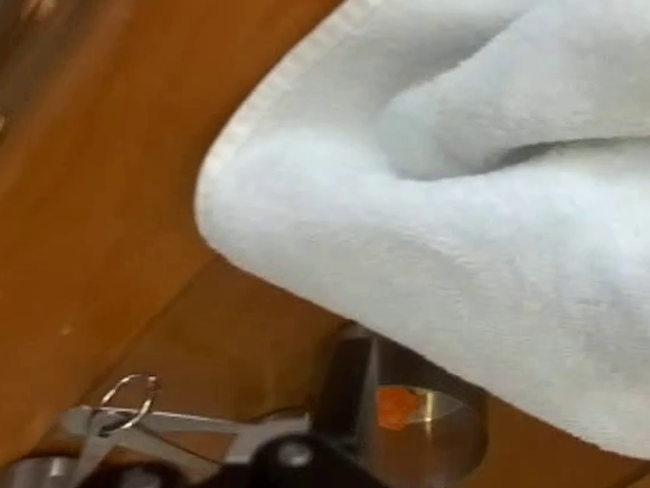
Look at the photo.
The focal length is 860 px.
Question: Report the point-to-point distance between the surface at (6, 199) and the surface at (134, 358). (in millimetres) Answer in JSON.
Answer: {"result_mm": 95}

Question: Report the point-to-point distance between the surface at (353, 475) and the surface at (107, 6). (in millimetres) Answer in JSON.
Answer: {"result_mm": 235}

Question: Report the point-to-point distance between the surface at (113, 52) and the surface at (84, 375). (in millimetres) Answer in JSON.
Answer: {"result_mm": 164}

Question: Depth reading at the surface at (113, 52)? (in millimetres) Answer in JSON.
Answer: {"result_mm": 307}

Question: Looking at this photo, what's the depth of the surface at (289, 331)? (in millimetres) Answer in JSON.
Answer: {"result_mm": 398}

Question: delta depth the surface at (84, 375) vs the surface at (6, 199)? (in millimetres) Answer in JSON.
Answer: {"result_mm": 61}

